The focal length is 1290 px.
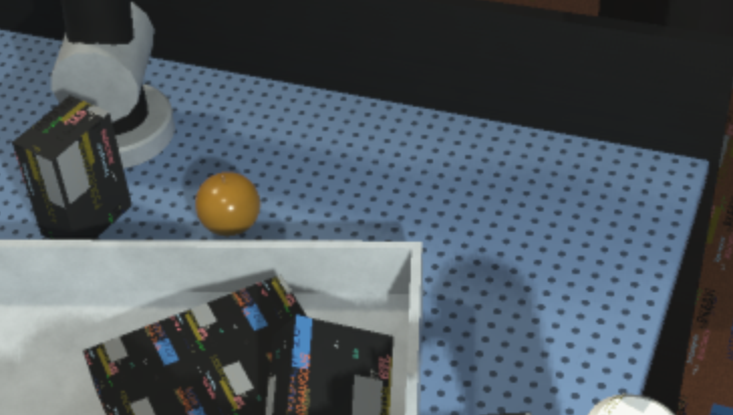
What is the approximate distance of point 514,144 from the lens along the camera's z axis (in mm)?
1613

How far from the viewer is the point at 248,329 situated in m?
1.332

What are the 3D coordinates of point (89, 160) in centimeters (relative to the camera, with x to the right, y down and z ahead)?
(-31.9, -5.5, 146.6)

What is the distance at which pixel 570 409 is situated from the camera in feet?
4.328

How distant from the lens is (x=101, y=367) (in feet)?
4.276

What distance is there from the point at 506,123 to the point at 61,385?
64.5 cm

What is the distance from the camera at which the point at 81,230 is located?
1.500 meters

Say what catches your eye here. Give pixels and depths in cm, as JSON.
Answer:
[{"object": "box", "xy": [192, 379], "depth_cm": 128.7}]

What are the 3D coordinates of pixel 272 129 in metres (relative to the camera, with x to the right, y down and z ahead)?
(-0.120, -0.100, 1.660)

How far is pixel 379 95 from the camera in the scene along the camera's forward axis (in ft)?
5.531

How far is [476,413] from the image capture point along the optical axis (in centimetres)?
132.0

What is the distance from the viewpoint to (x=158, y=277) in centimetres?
144.2
